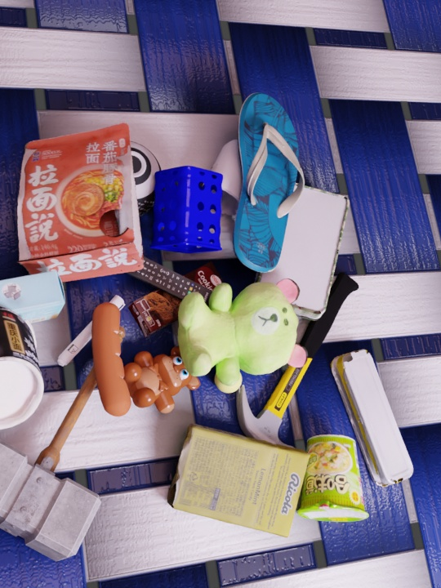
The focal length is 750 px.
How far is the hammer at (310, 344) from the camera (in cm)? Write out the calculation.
Opposite edges: (340, 272), (260, 440)
Physical size across the line of sight ≈ 28.6 cm
Size in pixels = sqrt((340 - 260)^2 + (440 - 272)^2) = 186 px
Depth = focal length * physical size / size in pixels = 750 * 28.6 / 186 = 115.3 cm
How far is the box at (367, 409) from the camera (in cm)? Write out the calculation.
Opposite edges: (347, 352), (397, 483)
Physical size across the line of sight ≈ 21.5 cm
Size in pixels = sqrt((397 - 347)^2 + (483 - 352)^2) = 140 px
Depth = focal length * physical size / size in pixels = 750 * 21.5 / 140 = 115.2 cm
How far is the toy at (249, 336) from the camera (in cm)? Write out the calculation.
Opposite edges: (179, 352), (306, 352)
Physical size across the line of sight ≈ 18.0 cm
Size in pixels = 306 - 179 = 127 px
Depth = focal length * physical size / size in pixels = 750 * 18.0 / 127 = 106.3 cm
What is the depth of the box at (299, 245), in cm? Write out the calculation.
Opposite edges: (335, 193), (300, 317)
Physical size across the line of sight ≈ 20.1 cm
Size in pixels = sqrt((335 - 300)^2 + (317 - 193)^2) = 129 px
Depth = focal length * physical size / size in pixels = 750 * 20.1 / 129 = 116.9 cm
